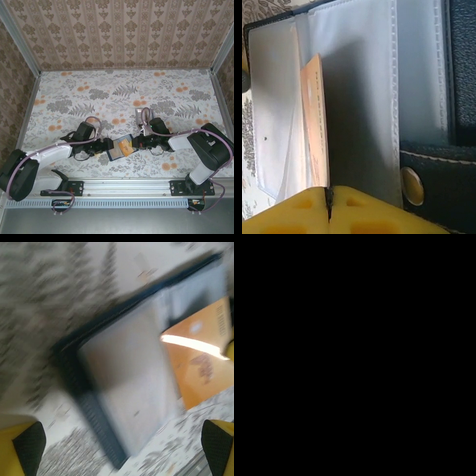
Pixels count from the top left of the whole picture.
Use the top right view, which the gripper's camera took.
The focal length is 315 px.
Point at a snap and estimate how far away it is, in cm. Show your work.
Pixel: (413, 186)
Edge pixels: (411, 169), (413, 204)
Size in the image = sqrt((413 - 411)^2 + (204 - 169)^2) = 35 px
Actual size: about 1.0 cm
Distance from the camera = focal length * actual size / size in the image = 315 * 1.0 / 35 = 9.0 cm
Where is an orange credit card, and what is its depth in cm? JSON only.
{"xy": [315, 123], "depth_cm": 10.2}
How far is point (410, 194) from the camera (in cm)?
8.6
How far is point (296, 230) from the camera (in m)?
0.070
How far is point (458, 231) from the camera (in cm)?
7.5
